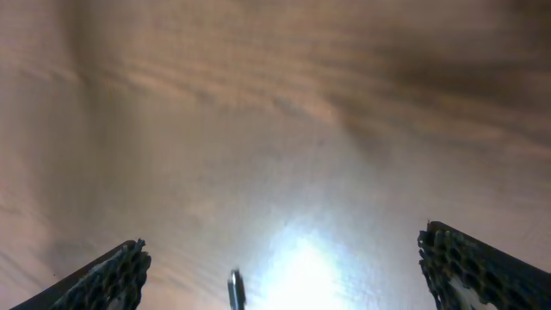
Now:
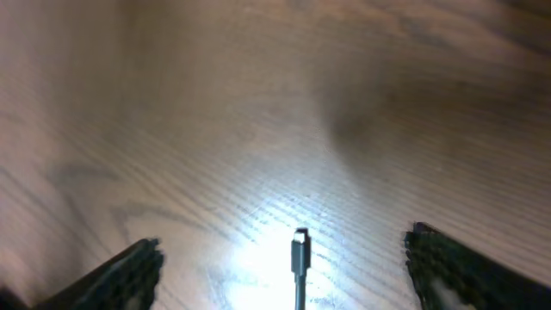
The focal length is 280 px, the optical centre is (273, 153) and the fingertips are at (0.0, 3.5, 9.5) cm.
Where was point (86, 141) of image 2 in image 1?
[68, 222]
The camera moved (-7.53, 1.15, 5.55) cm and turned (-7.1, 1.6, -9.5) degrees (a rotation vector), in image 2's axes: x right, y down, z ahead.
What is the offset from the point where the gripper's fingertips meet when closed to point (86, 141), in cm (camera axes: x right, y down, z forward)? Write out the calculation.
Same point in image 1: (68, 222)
Lens distortion: small
Without the rotation = (68, 222) rotated by (7.1, -1.6, 9.5) degrees = (53, 152)
Shift in x = 53 - 86 = -33 px
Pixels from centre = 53 - 273 = -220 px
Depth = (focal length · move right - pixels from centre · move ahead) / shift = (280 · (-7.53) - (-220) · 5.55) / (-33) = (-2108.4 - (-1221)) / (-33) = -887.4 / (-33) = 26.9 cm
Right of the camera ≈ -18.1 cm
Down from the camera ≈ -1.2 cm
Offset = (right, down, depth) - fingertips = (-18.1, -1.2, 26.9) - (0.0, 3.5, 9.5) = (-18.1, -4.7, 17.4) cm
Is that point where the fingertips would close? no
